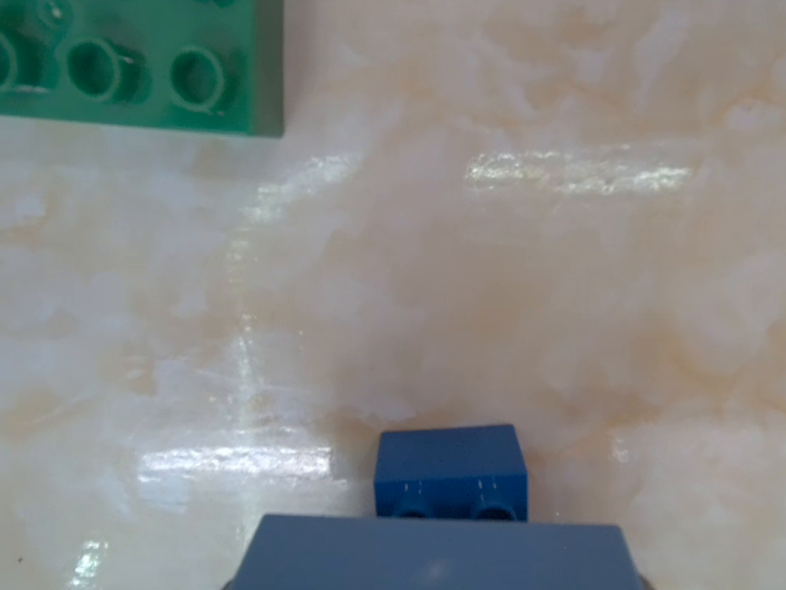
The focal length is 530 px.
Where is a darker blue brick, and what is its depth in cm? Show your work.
Position in the image: (449, 470)
Edges: (375, 473), (527, 473)
Span in the image = 527 - 375 = 152 px
Real span ≈ 3.1 cm
Distance from the camera = focal length × real span / span in the image = 530 × 3.1 / 152 = 10.8 cm
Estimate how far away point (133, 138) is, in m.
0.110
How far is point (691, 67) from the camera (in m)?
0.109
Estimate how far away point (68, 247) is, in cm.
11.5
